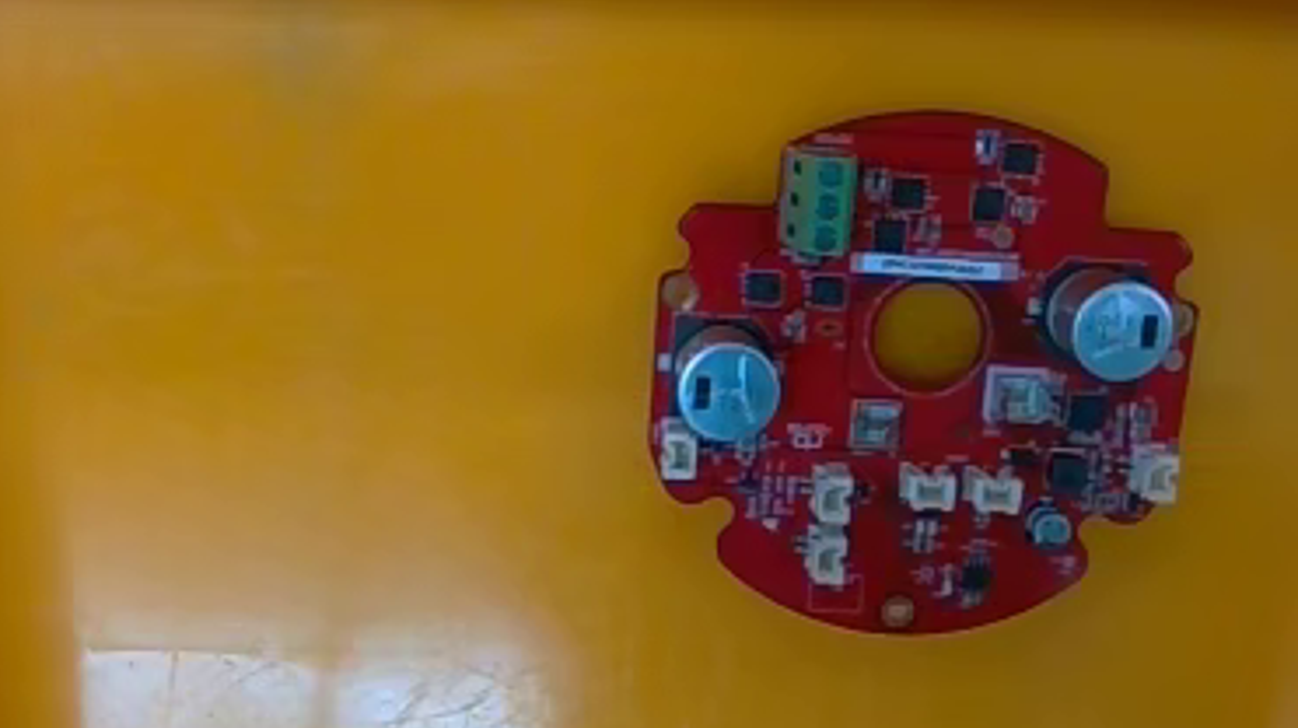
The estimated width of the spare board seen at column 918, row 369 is 9.1 cm.
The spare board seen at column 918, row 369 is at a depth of 23.5 cm.
